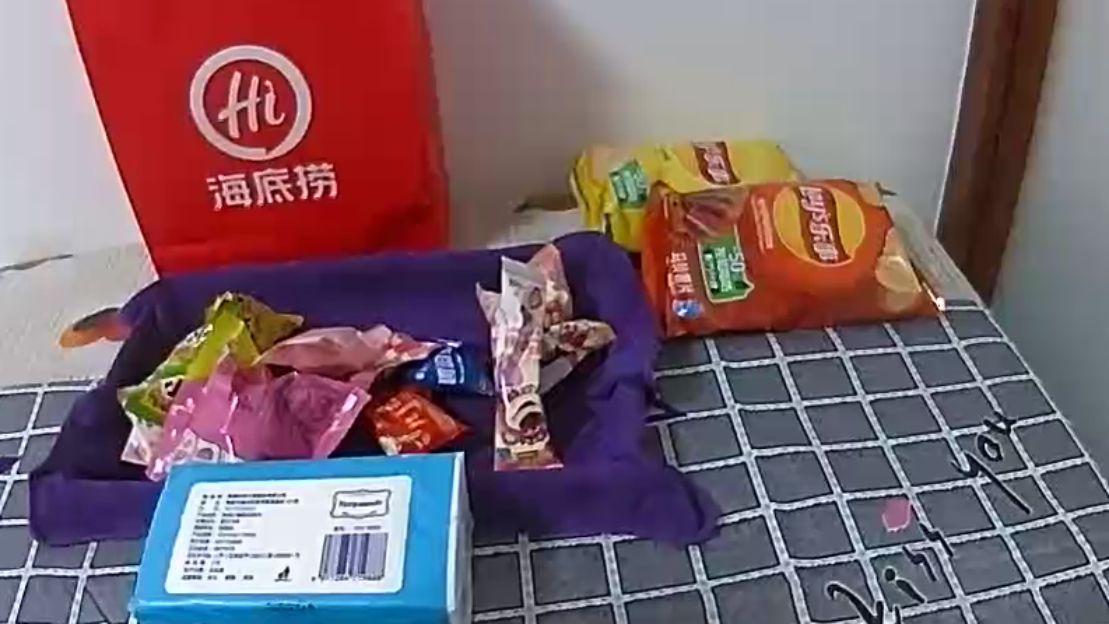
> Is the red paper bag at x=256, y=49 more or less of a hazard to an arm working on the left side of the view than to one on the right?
More
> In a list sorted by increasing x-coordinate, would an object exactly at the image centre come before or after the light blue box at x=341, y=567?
After
